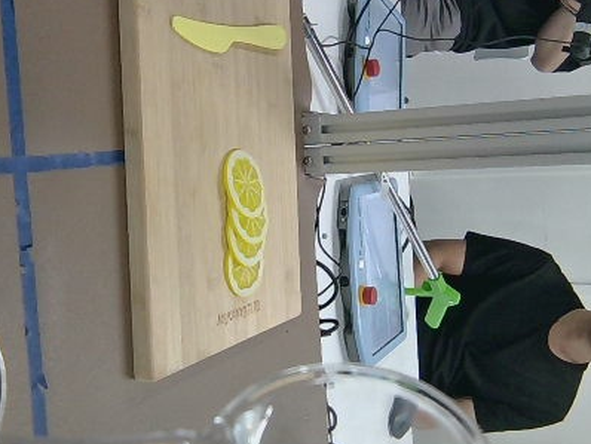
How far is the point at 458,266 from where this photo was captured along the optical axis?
5.819ft

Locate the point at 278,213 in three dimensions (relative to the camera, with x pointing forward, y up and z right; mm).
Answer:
(648, 9, -16)

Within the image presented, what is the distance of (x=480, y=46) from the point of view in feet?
5.31

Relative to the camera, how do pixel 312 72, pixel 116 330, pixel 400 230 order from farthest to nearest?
pixel 400 230, pixel 312 72, pixel 116 330

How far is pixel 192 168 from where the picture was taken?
0.52 m

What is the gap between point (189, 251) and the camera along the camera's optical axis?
521 millimetres

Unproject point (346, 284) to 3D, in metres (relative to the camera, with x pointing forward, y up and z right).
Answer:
(1.066, -0.096, 0.079)

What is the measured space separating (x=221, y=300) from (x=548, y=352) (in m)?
1.36

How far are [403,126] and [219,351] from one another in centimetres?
28.1

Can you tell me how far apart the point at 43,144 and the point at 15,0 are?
8.6 centimetres

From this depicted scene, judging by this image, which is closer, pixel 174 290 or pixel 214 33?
pixel 174 290

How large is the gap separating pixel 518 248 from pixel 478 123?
1215 mm

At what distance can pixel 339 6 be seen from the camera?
1.09 m

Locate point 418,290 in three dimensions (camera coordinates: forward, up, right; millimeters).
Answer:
(1317, -129, 232)

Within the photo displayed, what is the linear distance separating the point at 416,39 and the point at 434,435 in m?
1.38

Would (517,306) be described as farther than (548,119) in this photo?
Yes

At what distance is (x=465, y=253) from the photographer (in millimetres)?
1782

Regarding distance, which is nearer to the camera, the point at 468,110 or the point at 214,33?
the point at 214,33

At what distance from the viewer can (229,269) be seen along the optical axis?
1.853ft

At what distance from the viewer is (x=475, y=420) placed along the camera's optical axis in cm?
175.2

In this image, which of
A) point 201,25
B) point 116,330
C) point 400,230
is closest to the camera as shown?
point 116,330

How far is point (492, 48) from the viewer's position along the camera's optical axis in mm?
1665

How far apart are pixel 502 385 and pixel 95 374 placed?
1451 millimetres
